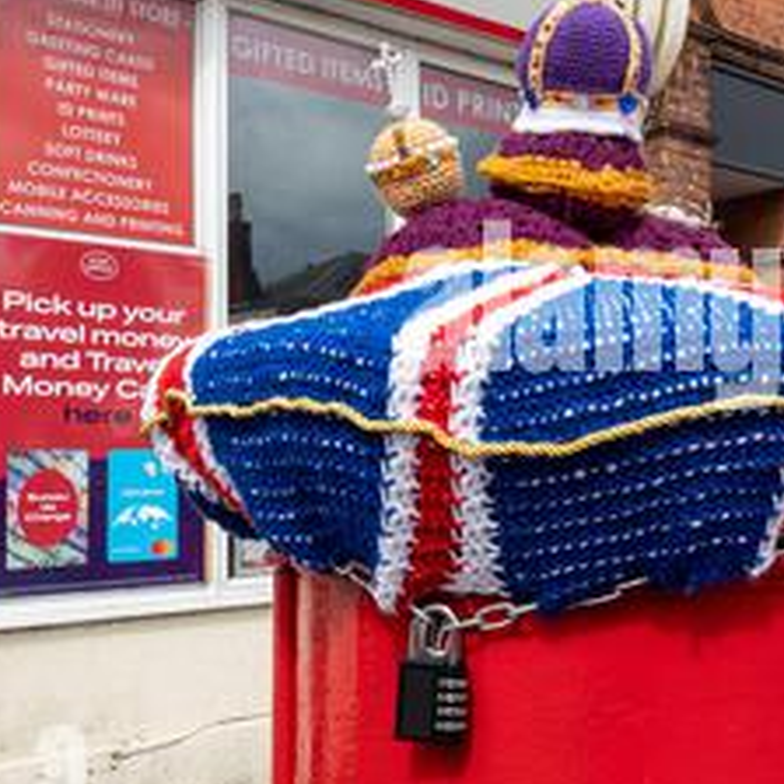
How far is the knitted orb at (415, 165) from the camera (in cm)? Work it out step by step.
Endpoints: (404, 114), (404, 218)
True size ≈ 12.6 cm
Apparent size = 218 - 114 = 104 px
Focal length ≈ 1330 px
Depth = focal length * true size / apparent size = 1330 * 12.6 / 104 = 161.1 cm
